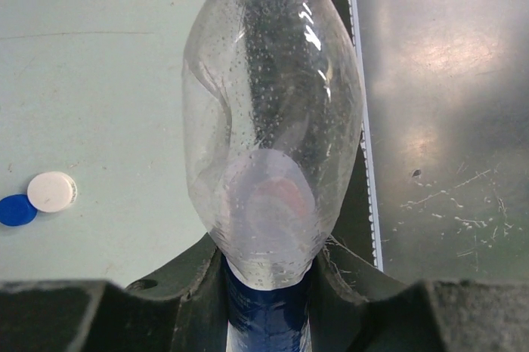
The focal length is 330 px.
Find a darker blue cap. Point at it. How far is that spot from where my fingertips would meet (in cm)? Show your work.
Where the fingertips would meet: at (271, 220), depth ~ 14.9 cm
Darker blue cap: at (15, 210), depth ~ 30.5 cm
Ahead = object depth - fingertip depth = 30.5 - 14.9 = 15.6 cm
Right of the fingertips ~ -24.5 cm
Down from the fingertips ~ 0.9 cm
Distance = sqrt(ahead**2 + right**2 + down**2) = sqrt(15.6**2 + (-24.5)**2 + 0.9**2) = 29.1 cm
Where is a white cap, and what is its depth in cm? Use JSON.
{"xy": [51, 191], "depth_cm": 31.1}
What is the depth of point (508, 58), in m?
0.425
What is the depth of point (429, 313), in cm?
3.5
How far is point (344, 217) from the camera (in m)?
0.380
